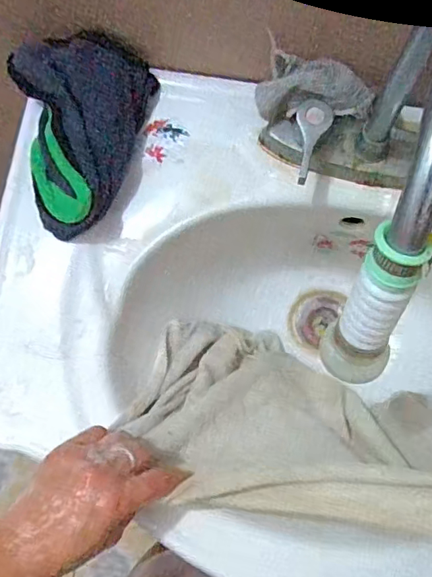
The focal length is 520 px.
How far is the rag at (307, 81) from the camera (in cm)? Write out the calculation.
Edge pixels: (254, 92), (374, 92)
Physical span ≈ 9.6 cm
Apparent span = 374 - 254 = 120 px
Depth = focal length * physical span / apparent span = 520 * 9.6 / 120 = 41.6 cm
